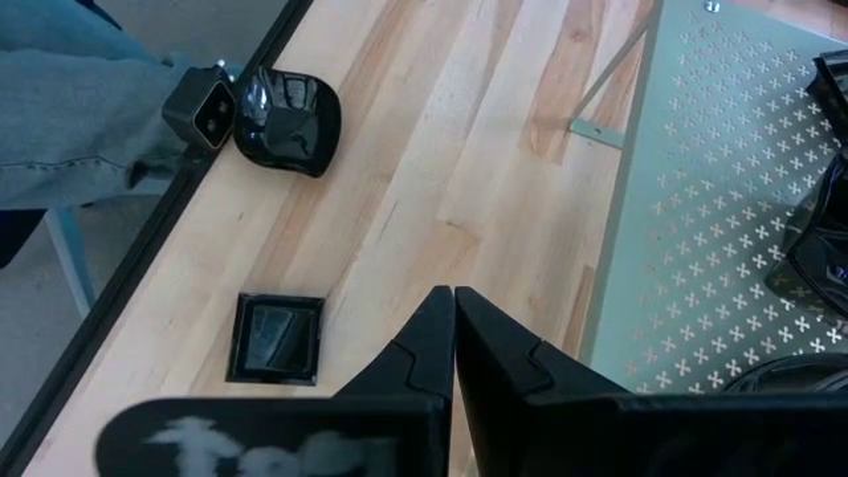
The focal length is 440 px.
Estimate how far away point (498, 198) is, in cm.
37.1
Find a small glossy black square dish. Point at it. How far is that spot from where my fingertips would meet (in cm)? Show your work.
Where the fingertips would meet: at (464, 312), depth ≈ 10.9 cm
Small glossy black square dish: at (274, 345), depth ≈ 30.6 cm
Ahead = object depth - fingertip depth = 30.6 - 10.9 = 19.7 cm
Right of the fingertips ≈ -11.5 cm
Down from the fingertips ≈ 5.7 cm
Straight-line distance = sqrt(ahead^2 + right^2 + down^2) = sqrt(19.7^2 + (-11.5)^2 + 5.7^2) = 23.5 cm
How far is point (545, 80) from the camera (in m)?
0.412
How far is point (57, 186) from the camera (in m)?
0.557
